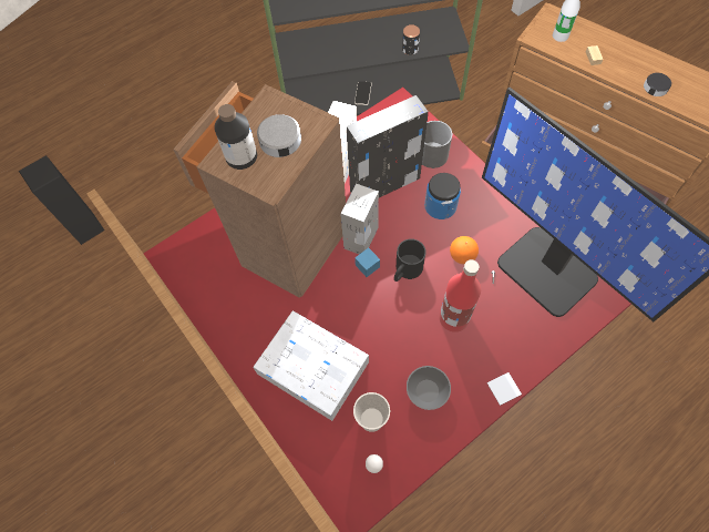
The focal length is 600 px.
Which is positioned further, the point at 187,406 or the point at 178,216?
the point at 178,216

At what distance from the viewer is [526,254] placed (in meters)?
1.587

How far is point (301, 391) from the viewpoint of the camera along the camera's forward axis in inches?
54.82

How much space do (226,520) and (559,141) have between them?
1767 millimetres

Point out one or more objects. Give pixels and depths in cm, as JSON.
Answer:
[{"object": "cup", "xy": [371, 411], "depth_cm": 142.5}, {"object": "box", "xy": [311, 365], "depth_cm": 141.9}, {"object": "bottle", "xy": [461, 298], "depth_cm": 133.4}, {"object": "jar", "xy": [442, 195], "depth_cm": 156.0}]

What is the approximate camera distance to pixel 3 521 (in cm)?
221.3

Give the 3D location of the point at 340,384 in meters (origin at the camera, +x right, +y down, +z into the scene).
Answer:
(-0.032, 0.274, 1.398)

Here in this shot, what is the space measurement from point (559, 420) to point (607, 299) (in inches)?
37.03

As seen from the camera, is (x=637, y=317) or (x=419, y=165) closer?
(x=419, y=165)

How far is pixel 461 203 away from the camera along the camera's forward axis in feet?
5.485

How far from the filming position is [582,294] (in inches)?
60.38

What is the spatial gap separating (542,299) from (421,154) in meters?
0.491

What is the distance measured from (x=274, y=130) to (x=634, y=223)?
2.414 feet

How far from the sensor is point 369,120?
144.5cm

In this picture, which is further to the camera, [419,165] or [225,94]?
[419,165]

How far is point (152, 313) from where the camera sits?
2.555 metres

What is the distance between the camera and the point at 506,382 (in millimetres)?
1447

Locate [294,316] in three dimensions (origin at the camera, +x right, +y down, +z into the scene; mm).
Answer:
(-148, 123, 1474)
